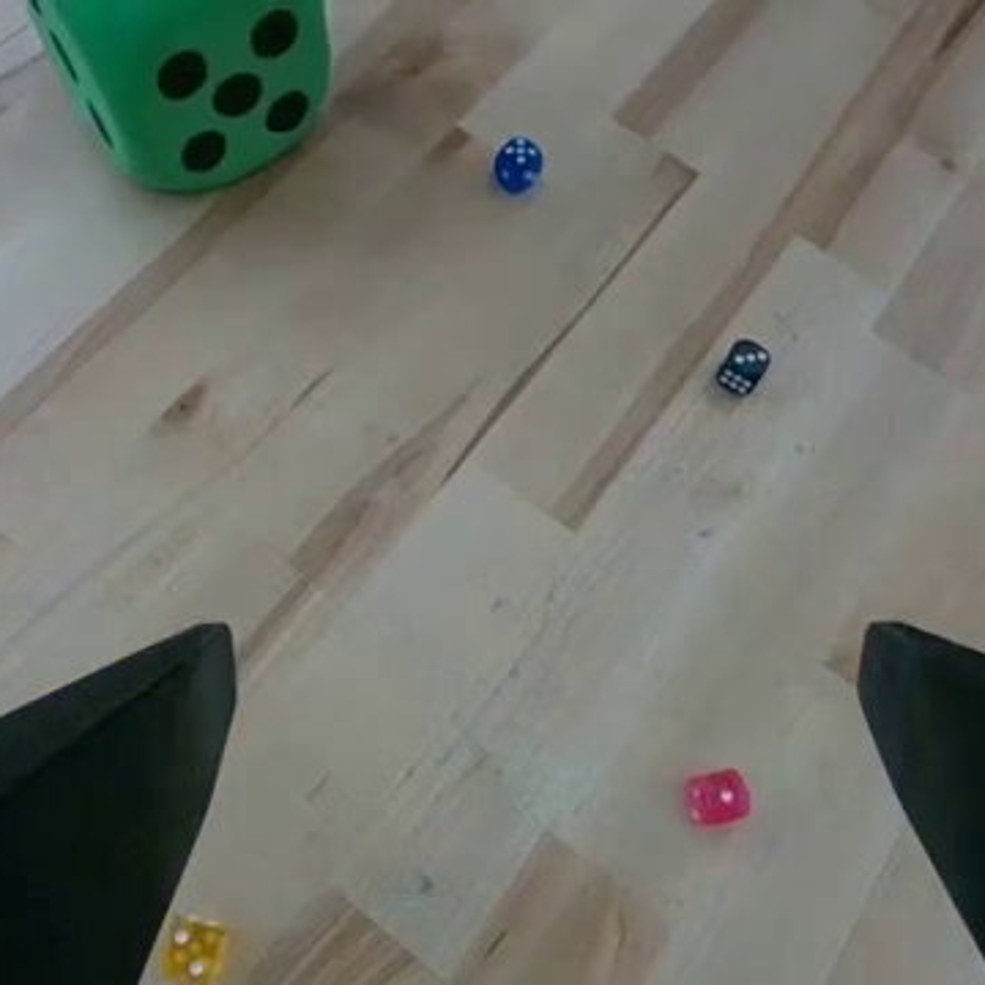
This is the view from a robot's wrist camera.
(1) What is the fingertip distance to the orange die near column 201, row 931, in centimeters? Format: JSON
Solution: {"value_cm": 17.7}
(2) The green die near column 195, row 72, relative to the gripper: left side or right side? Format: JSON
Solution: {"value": "left"}
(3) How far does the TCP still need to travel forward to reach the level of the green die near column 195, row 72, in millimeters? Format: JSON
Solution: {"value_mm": 207}
